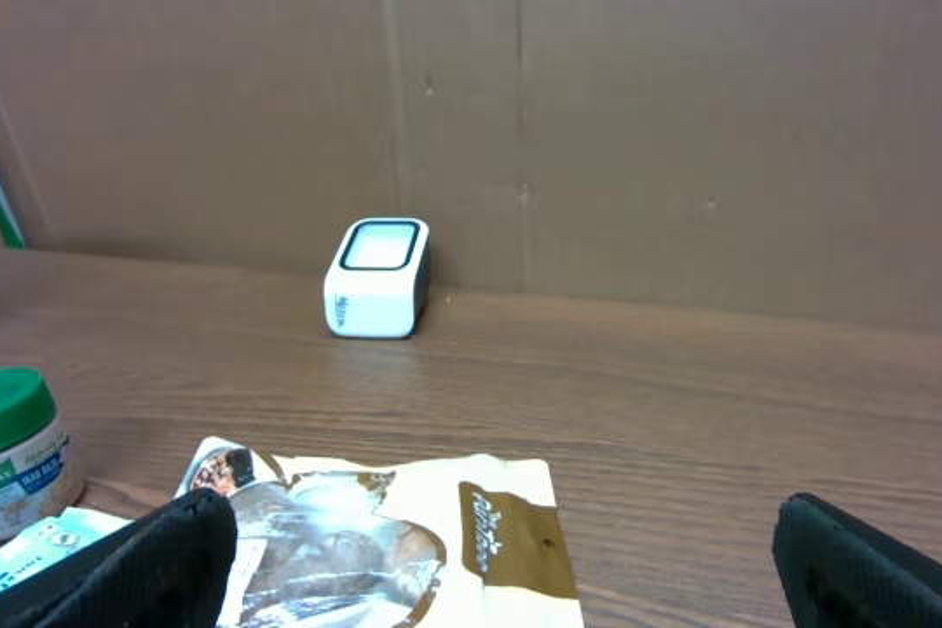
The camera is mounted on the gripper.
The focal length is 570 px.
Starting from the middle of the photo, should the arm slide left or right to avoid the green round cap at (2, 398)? Right.
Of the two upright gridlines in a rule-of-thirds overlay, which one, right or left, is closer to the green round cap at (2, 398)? Left.
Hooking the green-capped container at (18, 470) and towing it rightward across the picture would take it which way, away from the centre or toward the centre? Toward the centre.
